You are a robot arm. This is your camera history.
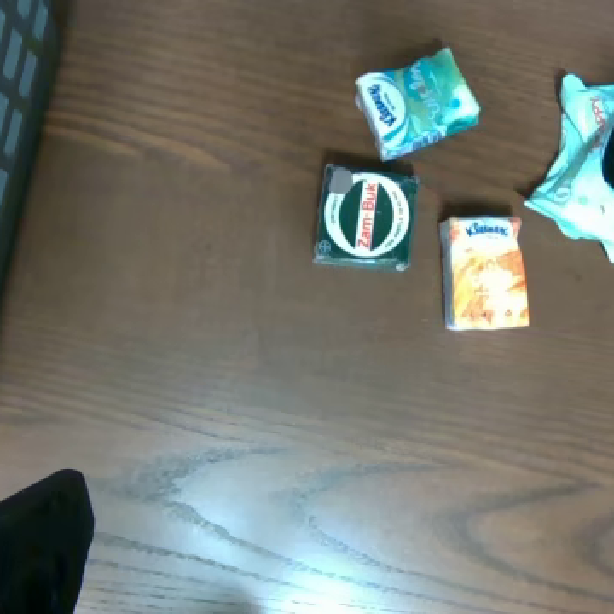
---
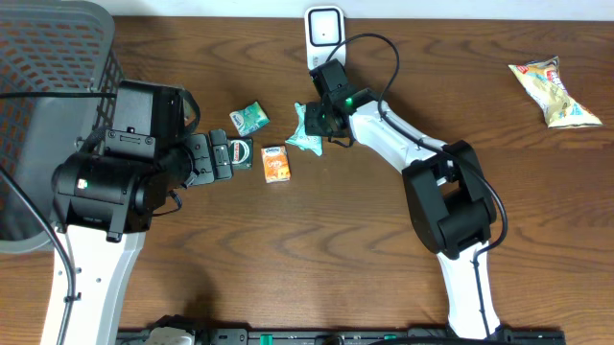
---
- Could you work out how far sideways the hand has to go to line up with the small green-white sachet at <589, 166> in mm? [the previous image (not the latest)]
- right: 163 mm
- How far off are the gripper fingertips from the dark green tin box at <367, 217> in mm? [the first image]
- 282 mm
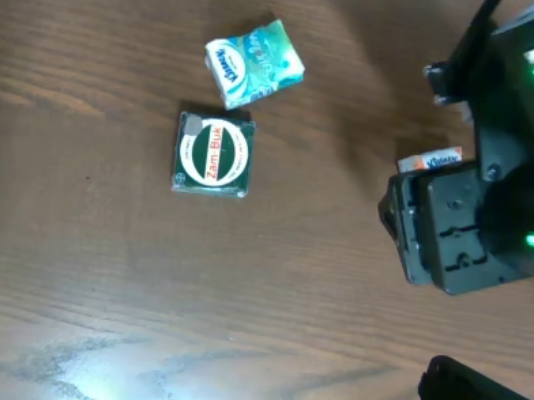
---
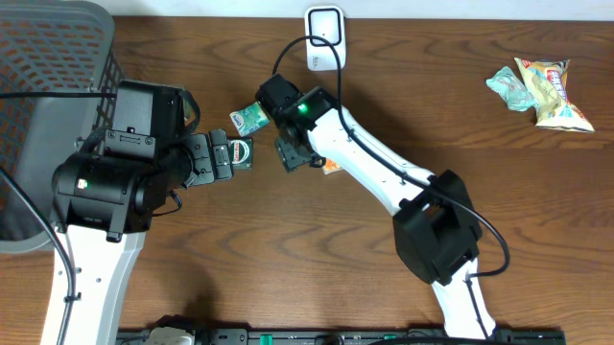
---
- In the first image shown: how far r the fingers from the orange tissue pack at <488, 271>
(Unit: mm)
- 281 mm
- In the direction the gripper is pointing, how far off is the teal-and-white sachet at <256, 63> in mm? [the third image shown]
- 309 mm
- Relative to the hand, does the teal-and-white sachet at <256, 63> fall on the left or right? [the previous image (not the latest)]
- right
